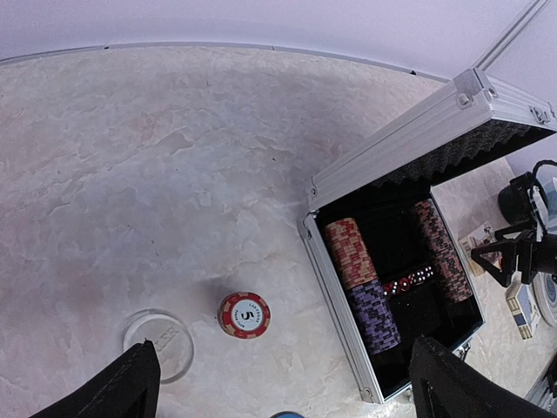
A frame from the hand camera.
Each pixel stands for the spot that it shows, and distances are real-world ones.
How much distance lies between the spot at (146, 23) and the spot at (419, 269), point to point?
518 millimetres
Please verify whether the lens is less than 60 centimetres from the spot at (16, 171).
yes
